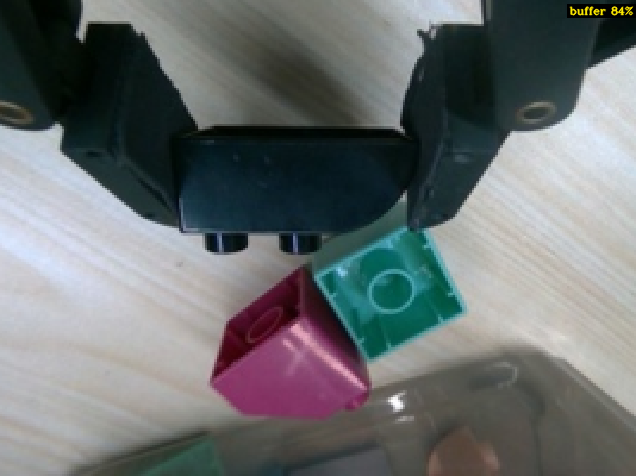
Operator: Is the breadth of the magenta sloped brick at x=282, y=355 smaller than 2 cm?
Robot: no
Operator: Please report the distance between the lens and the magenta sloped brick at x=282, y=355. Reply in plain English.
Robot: The distance between the lens and the magenta sloped brick at x=282, y=355 is 11.5 cm.
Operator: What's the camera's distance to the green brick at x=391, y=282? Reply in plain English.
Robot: The green brick at x=391, y=282 lies at roughly 13.0 cm from the camera.
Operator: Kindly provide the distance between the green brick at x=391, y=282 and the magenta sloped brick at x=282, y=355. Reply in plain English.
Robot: distance from the green brick at x=391, y=282 to the magenta sloped brick at x=282, y=355 is roughly 3.7 cm
